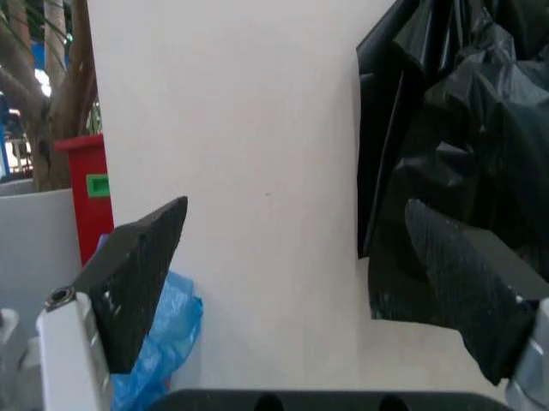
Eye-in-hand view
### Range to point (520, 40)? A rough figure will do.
Looking through the camera, point (520, 40) is about 15 in away.

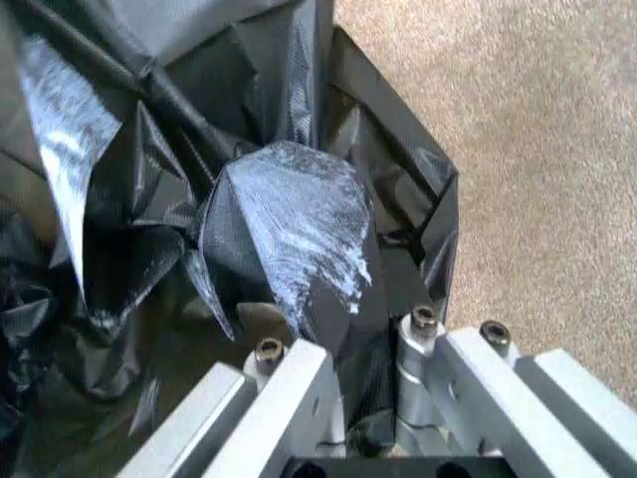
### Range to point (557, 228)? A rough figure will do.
Looking through the camera, point (557, 228) is about 13 in away.

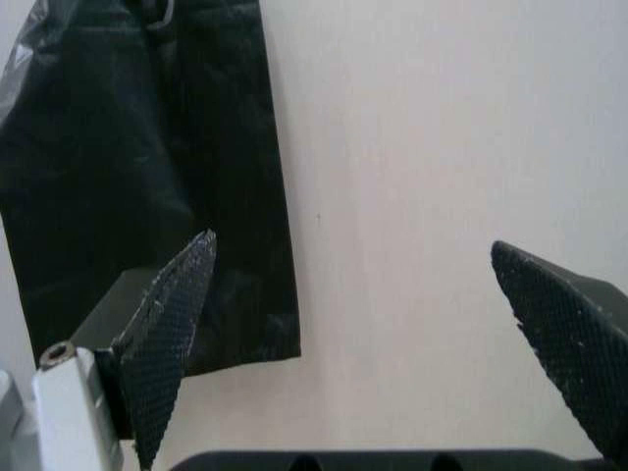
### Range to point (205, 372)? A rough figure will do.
Looking through the camera, point (205, 372) is about 16 in away.

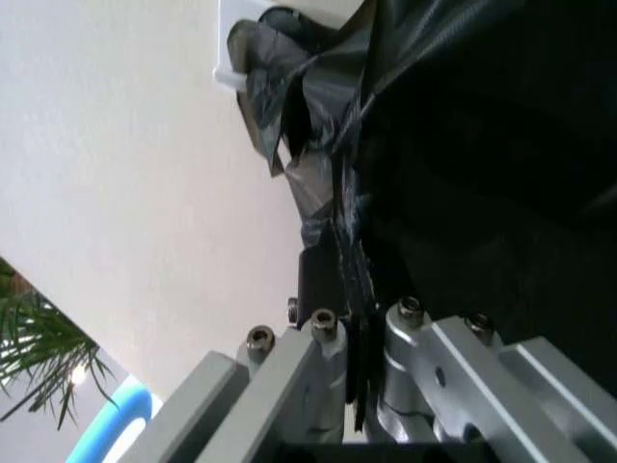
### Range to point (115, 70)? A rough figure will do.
Looking through the camera, point (115, 70) is about 10 in away.

